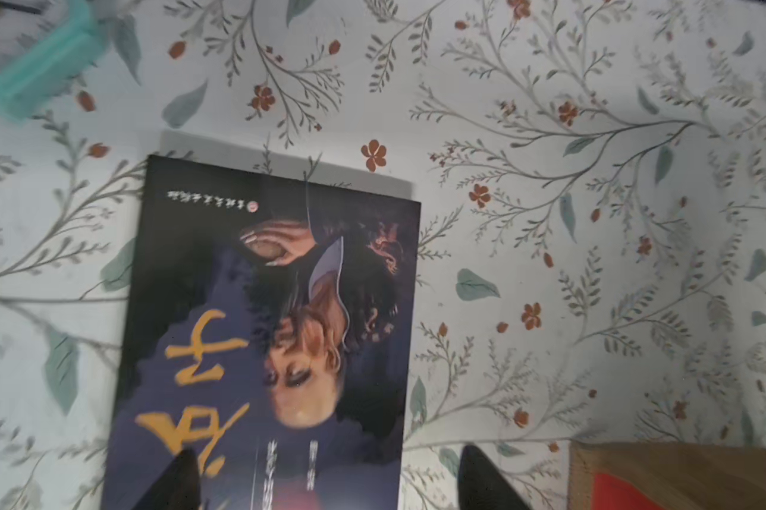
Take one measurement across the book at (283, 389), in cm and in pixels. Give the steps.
Actual size: about 14.7 cm
Edge pixels: (118, 370), (405, 403)
Apparent size = sqrt((405 - 118)^2 + (403 - 370)^2) = 289 px
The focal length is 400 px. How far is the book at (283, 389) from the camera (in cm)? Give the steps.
Distance = focal length * actual size / apparent size = 400 * 14.7 / 289 = 20.3 cm
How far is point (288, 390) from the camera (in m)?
0.204
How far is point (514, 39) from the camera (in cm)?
26.7
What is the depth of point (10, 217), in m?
0.188
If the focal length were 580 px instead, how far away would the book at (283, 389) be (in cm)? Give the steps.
Distance = focal length * actual size / apparent size = 580 * 14.7 / 289 = 29.5 cm
